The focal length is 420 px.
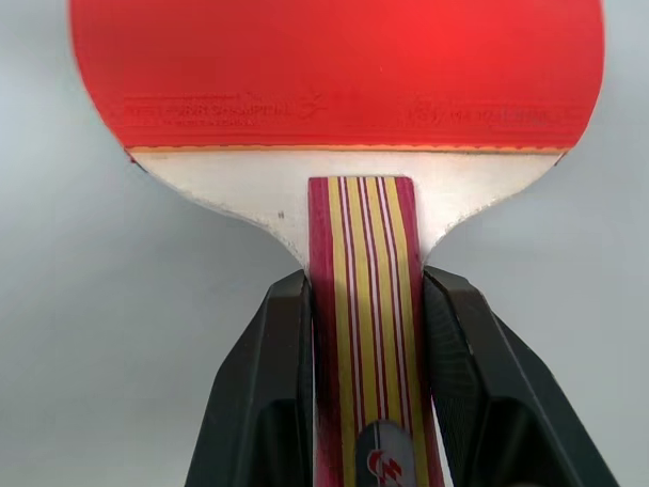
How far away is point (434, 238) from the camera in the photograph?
0.10 m

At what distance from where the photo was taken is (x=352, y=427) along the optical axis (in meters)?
0.08

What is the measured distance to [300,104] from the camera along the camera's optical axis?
0.10 m

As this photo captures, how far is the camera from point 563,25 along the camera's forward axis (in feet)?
0.35

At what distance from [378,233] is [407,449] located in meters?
0.04

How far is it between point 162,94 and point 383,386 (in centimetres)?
7.8

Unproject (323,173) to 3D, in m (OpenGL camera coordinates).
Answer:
(0.000, 0.016, -0.098)

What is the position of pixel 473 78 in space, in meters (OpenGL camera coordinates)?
(0.036, 0.040, -0.102)

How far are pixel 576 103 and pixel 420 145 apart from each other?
44mm

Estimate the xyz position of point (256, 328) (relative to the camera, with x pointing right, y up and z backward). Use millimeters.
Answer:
(-11, -14, -70)

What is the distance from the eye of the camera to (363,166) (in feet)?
0.33

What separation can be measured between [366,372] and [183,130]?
0.07 m

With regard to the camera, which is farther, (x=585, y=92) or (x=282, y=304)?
(x=585, y=92)

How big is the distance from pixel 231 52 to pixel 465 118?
5.8 centimetres

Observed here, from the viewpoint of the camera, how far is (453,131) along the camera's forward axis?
0.10 meters

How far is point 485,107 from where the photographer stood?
0.340ft

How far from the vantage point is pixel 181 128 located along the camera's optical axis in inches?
3.72

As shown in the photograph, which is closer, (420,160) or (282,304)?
(282,304)

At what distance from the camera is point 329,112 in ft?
0.33

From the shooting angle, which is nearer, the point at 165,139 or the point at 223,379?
the point at 223,379
